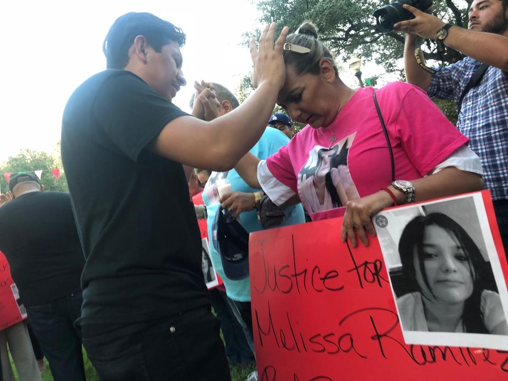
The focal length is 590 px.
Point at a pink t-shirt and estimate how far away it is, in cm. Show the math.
Pixel: (365, 148)
Edges: (268, 193), (444, 117)
Size in pixels = √((444 − 268)² + (193 − 117)²) = 192 px
Real size ≈ 49.1 cm
Distance = focal length × real size ÷ size in pixels = 590 × 49.1 ÷ 192 = 150.9 cm
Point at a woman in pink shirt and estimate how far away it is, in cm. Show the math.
Pixel: (357, 146)
Edges: (254, 82), (482, 184)
Size in pixels = √((482 − 254)² + (184 − 82)²) = 250 px
Real size ≈ 64.6 cm
Distance = focal length × real size ÷ size in pixels = 590 × 64.6 ÷ 250 = 152.5 cm
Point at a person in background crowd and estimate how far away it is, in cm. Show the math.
Pixel: (220, 299)
Edges: (191, 102), (242, 365)
Size in pixels = √((242 − 191)² + (365 − 102)²) = 268 px
Real size ≈ 129.0 cm
Distance = focal length × real size ÷ size in pixels = 590 × 129.0 ÷ 268 = 284.0 cm
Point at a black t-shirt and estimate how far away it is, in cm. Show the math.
Pixel: (129, 203)
Edges: (103, 72), (150, 317)
Size in pixels = √((150 − 103)² + (317 − 72)²) = 249 px
Real size ≈ 57.1 cm
Distance = focal length × real size ÷ size in pixels = 590 × 57.1 ÷ 249 = 135.3 cm
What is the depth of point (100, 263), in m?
1.359
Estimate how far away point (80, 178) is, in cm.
137.2
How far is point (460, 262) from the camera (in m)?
1.309
